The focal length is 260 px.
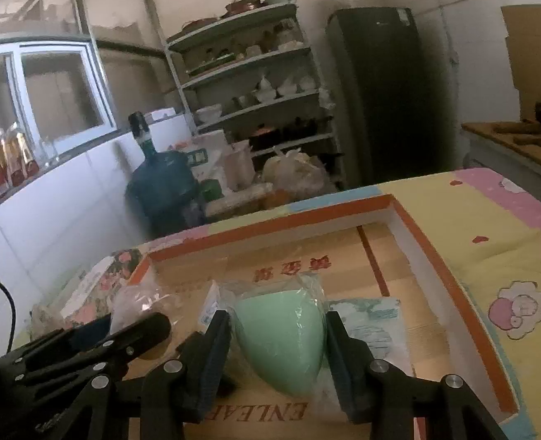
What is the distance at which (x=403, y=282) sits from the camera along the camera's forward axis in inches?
7.03

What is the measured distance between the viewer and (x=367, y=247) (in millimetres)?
230

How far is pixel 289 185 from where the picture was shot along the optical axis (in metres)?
0.99

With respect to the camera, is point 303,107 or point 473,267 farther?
point 303,107

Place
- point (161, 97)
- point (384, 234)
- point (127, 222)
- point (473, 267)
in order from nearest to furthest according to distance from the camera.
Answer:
point (473, 267), point (384, 234), point (127, 222), point (161, 97)

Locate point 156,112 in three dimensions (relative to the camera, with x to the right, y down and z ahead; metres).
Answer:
(-0.667, -0.650, 1.314)

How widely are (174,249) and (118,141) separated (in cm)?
91.2

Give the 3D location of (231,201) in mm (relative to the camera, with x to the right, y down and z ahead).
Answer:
(-150, -73, 979)

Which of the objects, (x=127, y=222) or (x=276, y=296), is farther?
(x=127, y=222)

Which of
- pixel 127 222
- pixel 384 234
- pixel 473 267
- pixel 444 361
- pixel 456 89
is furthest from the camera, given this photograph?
pixel 456 89

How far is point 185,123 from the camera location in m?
1.72

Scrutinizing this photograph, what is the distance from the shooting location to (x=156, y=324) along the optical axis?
0.452 feet

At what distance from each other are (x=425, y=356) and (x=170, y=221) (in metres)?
1.00

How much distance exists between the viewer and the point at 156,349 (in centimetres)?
13.5

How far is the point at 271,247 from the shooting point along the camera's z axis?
0.28m

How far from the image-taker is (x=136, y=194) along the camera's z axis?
940 mm

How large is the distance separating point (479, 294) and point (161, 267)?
340 millimetres

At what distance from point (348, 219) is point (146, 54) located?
6.775 ft

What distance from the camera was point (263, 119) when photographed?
1.97 metres

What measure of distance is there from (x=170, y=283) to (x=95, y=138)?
945 millimetres

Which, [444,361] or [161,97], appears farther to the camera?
[161,97]

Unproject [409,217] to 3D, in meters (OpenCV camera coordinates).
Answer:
(0.122, -0.005, 0.202)

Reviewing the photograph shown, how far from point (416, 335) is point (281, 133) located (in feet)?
6.20
